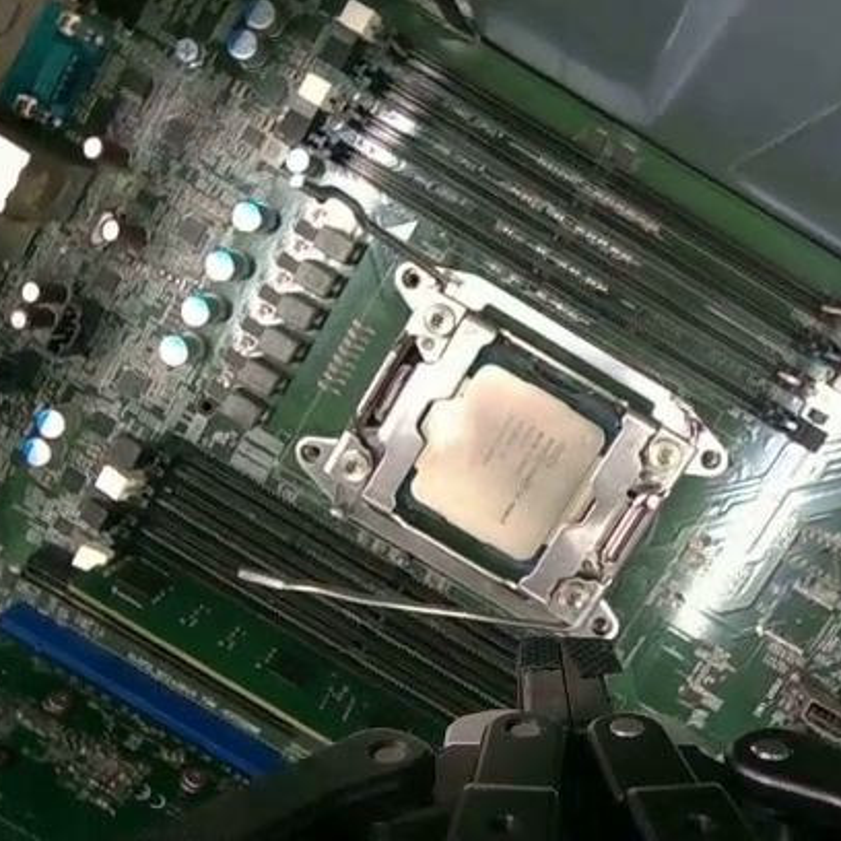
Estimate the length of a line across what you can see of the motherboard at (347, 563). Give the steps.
Real span ≈ 21.1 cm
Edge pixels: (195, 800), (628, 130)
Span in the image = √((628 − 195)² + (800 − 130)²) = 798 px
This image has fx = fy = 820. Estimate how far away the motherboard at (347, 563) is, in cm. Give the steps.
Depth = focal length × real span / span in the image = 820 × 21.1 / 798 = 21.7 cm
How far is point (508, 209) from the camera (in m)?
0.217
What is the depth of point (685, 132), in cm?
19.2
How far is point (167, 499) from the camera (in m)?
0.227
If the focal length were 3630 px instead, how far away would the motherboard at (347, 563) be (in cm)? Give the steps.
Depth = focal length × real span / span in the image = 3630 × 21.1 / 798 = 96.0 cm
